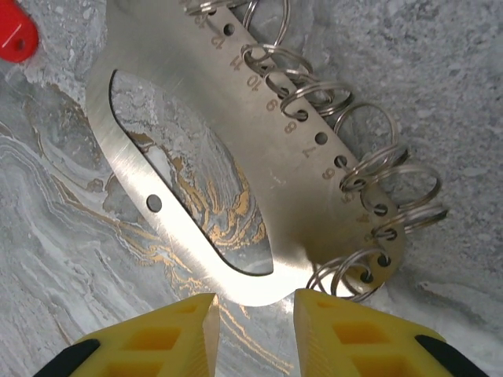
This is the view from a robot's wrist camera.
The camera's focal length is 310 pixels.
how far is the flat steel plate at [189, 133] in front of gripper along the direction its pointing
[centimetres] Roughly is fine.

5 cm.

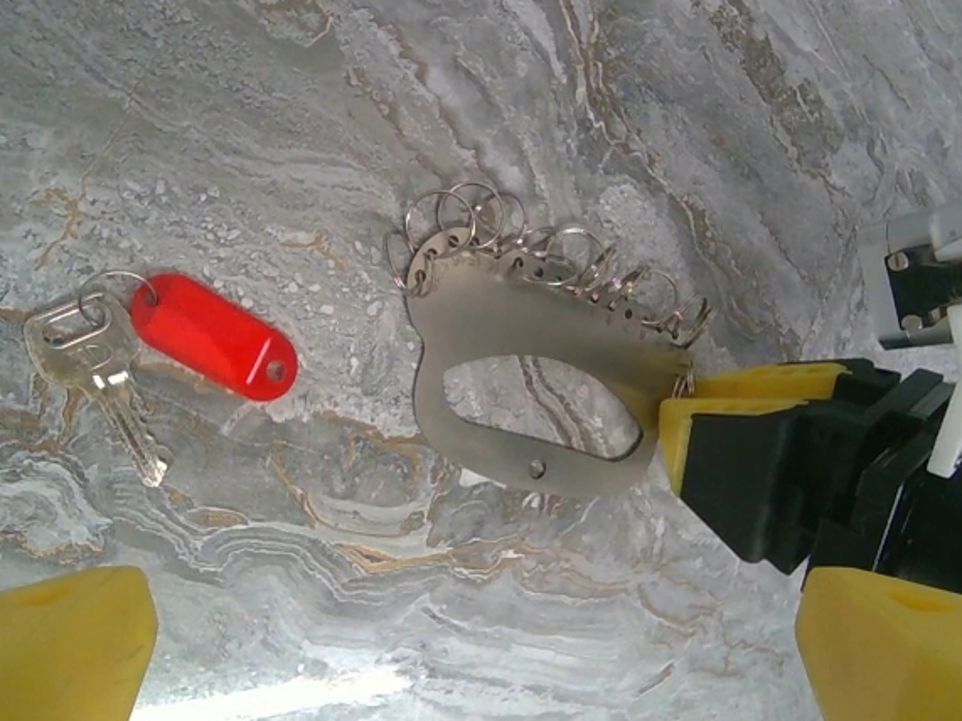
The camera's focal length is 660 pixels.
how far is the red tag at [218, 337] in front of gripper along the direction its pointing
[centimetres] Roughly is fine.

10 cm.

